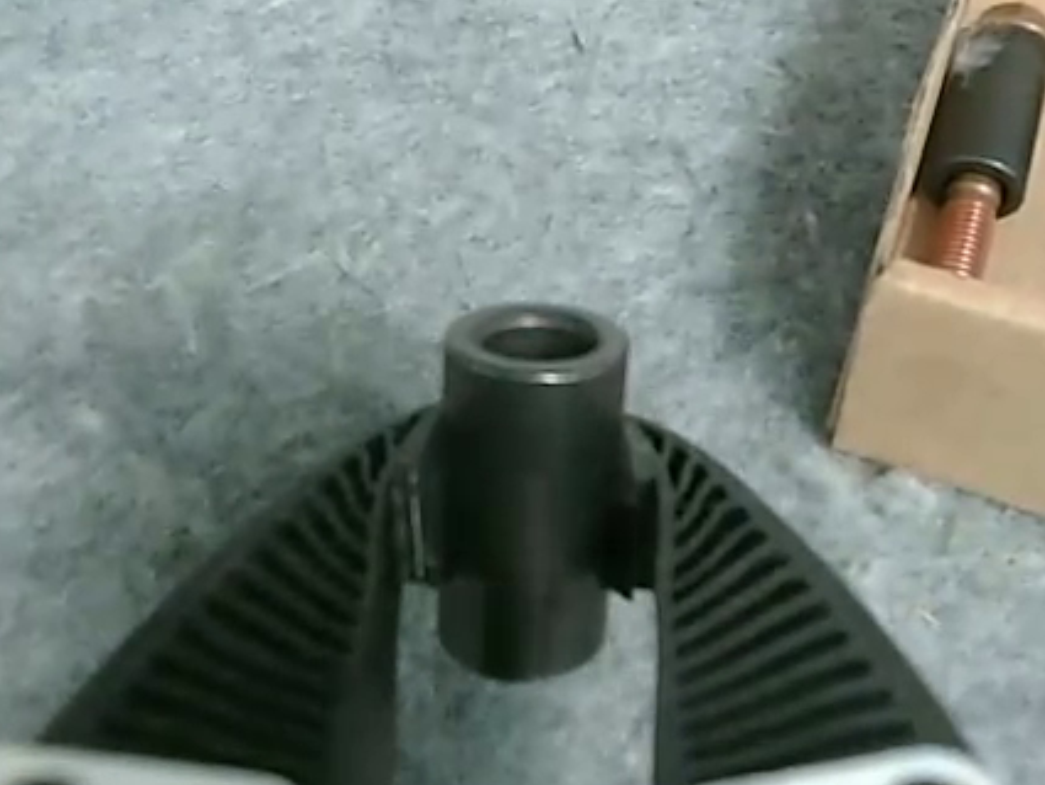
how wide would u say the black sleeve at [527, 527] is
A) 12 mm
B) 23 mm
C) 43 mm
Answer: B)
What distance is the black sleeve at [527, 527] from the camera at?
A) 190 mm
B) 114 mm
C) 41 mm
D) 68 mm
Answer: B)
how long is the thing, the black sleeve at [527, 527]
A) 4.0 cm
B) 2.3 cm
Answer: A)
